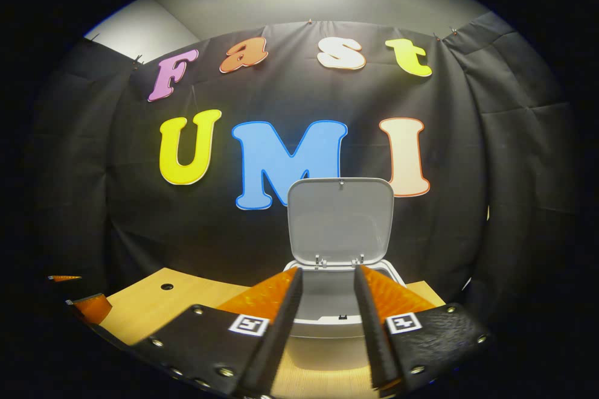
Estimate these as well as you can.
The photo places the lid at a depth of 34.5 cm.
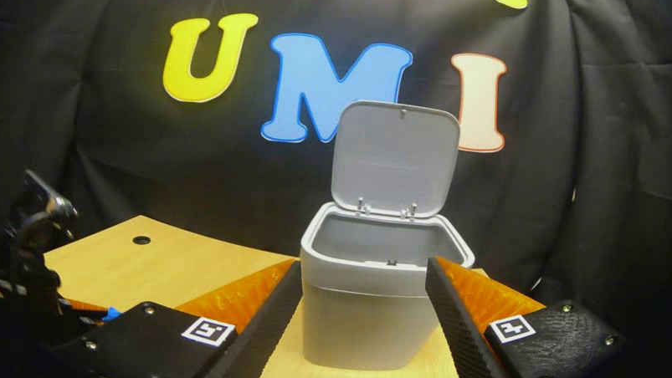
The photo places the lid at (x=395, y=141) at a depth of 41.4 cm.
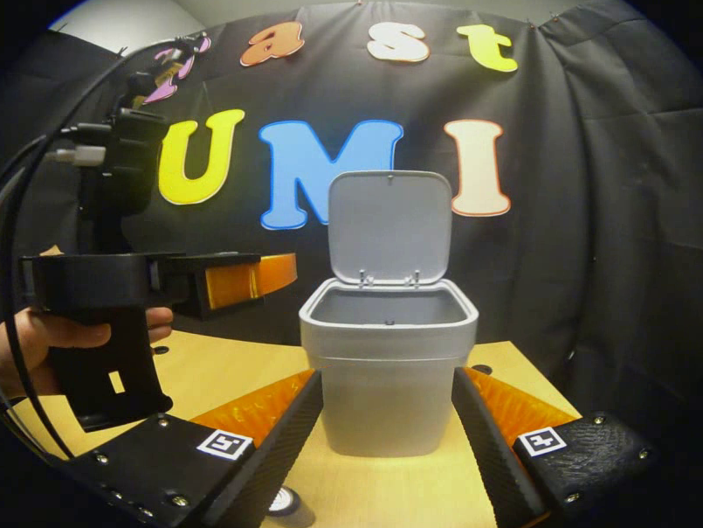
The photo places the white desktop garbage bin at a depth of 47.2 cm.
